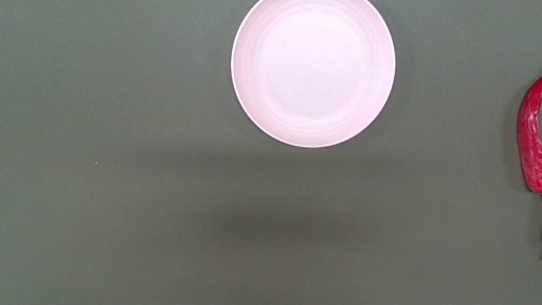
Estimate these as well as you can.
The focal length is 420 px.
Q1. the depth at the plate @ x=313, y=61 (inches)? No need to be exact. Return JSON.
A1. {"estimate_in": 20}

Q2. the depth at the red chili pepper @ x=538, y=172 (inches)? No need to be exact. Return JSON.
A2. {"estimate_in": 21}

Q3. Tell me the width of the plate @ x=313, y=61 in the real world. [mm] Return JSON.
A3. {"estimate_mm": 196}

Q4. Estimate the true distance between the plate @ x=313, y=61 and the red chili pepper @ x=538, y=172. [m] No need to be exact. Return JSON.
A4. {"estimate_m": 0.32}

